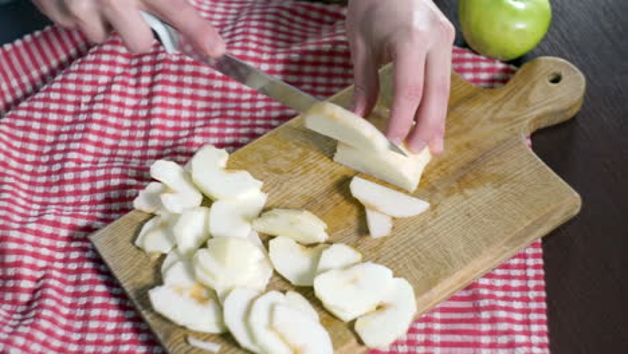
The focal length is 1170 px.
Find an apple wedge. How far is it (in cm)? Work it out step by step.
Location: (385, 199)
Opposite edges: (349, 187), (424, 211)
Size in pixels = √((424 − 349)² + (211 − 187)²) = 79 px
Actual size ≈ 5.6 cm
Distance = focal length × actual size / size in pixels = 1170 × 5.6 / 79 = 82.9 cm
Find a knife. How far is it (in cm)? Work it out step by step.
Location: (238, 70)
Opposite edges: (141, 14), (404, 153)
Size in pixels = √((404 − 141)² + (153 − 14)²) = 297 px
Actual size ≈ 21.6 cm
Distance = focal length × actual size / size in pixels = 1170 × 21.6 / 297 = 85.1 cm
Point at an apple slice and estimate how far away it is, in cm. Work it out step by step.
Location: (345, 126)
Opposite edges: (306, 111), (387, 145)
Size in pixels = √((387 − 306)² + (145 − 111)²) = 88 px
Actual size ≈ 6.2 cm
Distance = focal length × actual size / size in pixels = 1170 × 6.2 / 88 = 82.4 cm
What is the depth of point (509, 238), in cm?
81.2
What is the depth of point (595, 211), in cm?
85.1
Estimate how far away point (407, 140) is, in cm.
83.7
